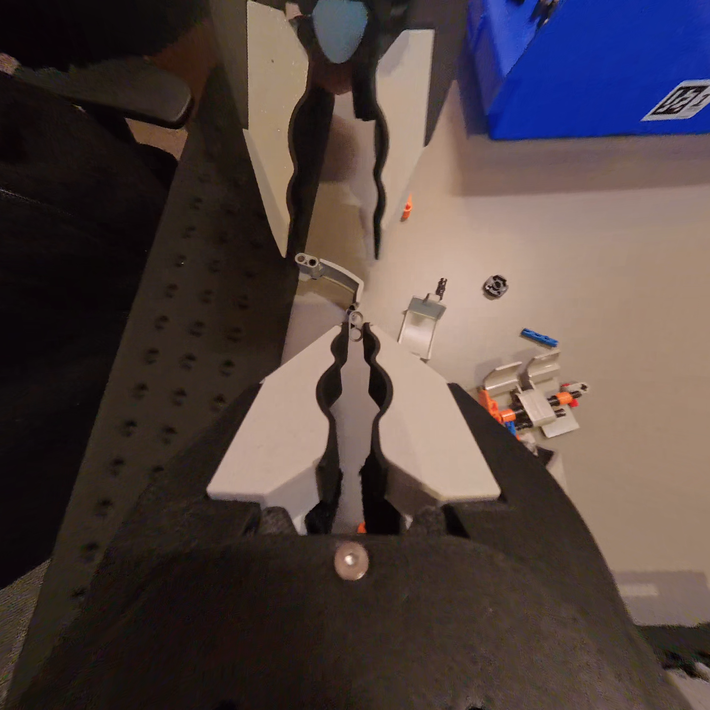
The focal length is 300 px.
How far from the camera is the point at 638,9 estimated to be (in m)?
0.160

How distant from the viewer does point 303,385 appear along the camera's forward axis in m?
0.093

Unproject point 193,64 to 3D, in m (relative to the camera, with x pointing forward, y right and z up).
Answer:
(0.448, -0.242, 0.438)

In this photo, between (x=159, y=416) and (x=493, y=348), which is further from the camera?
(x=493, y=348)

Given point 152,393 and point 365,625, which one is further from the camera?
point 152,393

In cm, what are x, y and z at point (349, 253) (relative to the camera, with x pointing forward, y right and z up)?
(22.2, -0.4, 7.5)

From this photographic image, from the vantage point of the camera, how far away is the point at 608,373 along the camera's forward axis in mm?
209

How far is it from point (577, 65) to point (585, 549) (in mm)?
274

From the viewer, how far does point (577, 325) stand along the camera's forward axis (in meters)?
0.216

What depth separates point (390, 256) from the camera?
0.731 feet

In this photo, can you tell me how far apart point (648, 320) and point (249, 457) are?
0.286 meters

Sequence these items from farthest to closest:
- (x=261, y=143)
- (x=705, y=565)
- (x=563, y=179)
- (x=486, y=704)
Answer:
1. (x=563, y=179)
2. (x=705, y=565)
3. (x=261, y=143)
4. (x=486, y=704)

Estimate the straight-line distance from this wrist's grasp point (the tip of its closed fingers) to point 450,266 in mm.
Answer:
112

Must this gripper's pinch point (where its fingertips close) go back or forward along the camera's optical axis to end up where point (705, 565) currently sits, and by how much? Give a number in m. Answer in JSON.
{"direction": "forward", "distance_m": 0.033}

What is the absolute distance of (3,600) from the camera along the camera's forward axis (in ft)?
2.665

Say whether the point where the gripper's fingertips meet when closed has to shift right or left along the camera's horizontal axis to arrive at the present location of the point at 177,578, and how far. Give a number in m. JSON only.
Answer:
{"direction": "left", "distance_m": 0.028}

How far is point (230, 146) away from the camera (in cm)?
21.4

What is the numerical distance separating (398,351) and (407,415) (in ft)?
0.108

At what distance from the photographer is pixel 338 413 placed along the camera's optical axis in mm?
197

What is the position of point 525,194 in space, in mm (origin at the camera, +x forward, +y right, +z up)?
(237, 136, 128)

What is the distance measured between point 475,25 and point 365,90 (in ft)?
0.531

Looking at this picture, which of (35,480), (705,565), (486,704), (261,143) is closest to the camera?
(486,704)

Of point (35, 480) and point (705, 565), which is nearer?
point (35, 480)

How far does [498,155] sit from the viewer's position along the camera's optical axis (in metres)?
0.244

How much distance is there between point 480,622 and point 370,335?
9.1 centimetres

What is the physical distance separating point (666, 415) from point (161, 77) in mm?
664

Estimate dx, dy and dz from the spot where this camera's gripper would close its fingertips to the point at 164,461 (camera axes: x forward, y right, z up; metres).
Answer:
(0.016, -0.108, -0.075)
